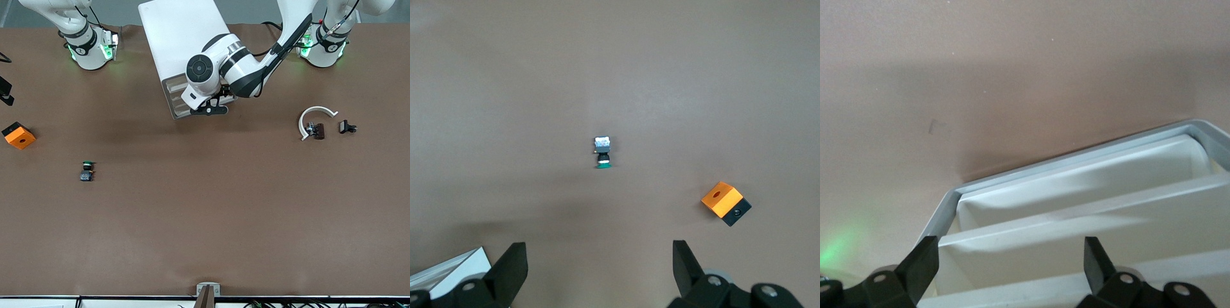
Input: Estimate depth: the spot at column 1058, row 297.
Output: 160 mm
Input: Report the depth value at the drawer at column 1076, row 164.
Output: 258 mm
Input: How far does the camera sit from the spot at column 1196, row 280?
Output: 150 mm
